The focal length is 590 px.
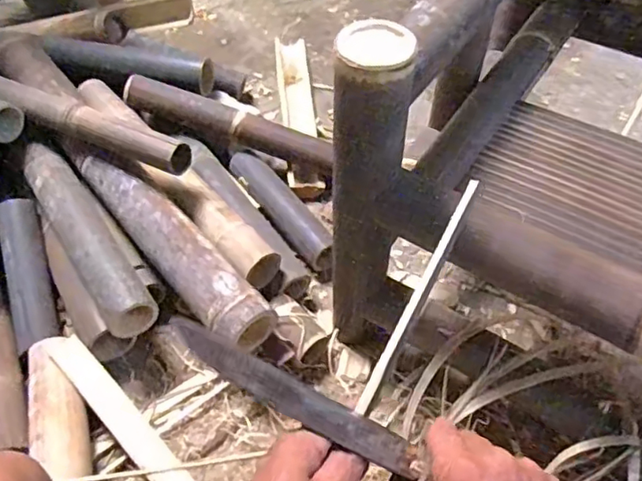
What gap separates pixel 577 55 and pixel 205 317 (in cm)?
105.4

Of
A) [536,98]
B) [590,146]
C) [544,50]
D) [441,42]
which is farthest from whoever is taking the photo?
[536,98]

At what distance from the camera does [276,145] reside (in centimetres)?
109.5

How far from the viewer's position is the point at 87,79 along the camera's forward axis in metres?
1.107

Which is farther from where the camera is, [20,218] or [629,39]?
[20,218]

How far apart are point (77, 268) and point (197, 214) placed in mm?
187

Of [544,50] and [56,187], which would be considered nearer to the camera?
[544,50]

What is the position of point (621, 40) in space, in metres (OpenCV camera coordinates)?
(0.426, -0.283, 0.833)

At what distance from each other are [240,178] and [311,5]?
606mm

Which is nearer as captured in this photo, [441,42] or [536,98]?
[441,42]

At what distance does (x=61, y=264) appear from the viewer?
2.942 ft

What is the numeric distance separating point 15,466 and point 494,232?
0.464 meters

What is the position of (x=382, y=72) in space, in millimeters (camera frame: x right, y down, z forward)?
(53, -145, 507)

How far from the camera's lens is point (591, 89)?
1.232m

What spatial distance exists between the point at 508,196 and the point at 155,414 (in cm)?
54.9

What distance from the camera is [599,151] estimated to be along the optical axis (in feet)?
2.175

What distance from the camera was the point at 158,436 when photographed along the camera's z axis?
31.31 inches

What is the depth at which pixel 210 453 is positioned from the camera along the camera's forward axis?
78.2 centimetres

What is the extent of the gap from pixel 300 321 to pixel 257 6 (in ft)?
3.051

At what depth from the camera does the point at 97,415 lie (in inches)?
30.77

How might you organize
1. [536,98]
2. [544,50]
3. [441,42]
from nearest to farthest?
[441,42] < [544,50] < [536,98]

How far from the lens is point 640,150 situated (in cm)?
66.2

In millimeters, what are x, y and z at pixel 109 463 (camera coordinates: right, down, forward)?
(-278, 292, 772)
